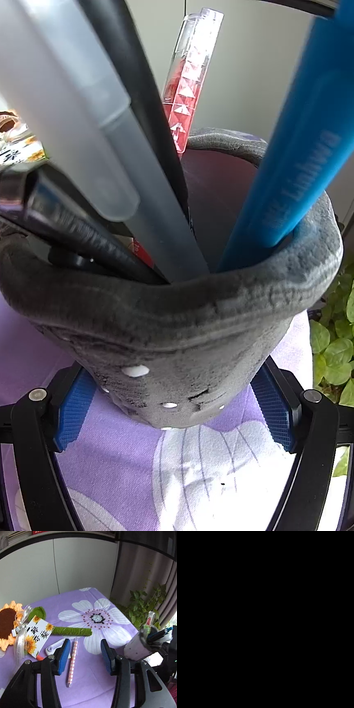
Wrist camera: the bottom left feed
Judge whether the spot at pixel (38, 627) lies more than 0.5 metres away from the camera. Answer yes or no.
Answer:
No.
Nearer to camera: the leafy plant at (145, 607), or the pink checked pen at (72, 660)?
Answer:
The pink checked pen.
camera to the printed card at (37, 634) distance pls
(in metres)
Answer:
0.204 metres.
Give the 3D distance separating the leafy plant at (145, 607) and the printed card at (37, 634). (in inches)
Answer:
22.0 inches.
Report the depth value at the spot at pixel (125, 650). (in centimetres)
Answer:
20.4 centimetres.
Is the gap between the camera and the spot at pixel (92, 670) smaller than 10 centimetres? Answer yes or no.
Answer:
No.
